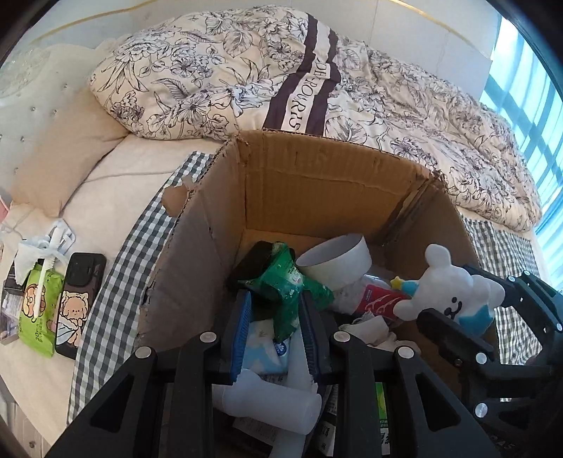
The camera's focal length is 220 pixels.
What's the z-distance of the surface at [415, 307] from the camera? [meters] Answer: About 0.111 meters.
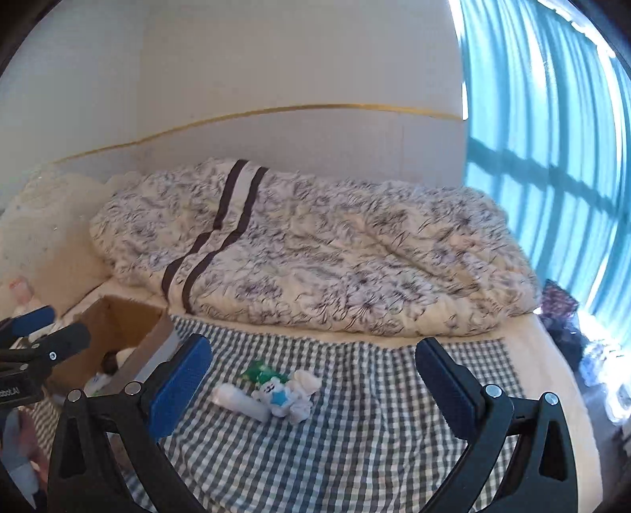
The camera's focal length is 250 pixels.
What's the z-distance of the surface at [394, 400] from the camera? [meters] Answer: About 0.349 meters.
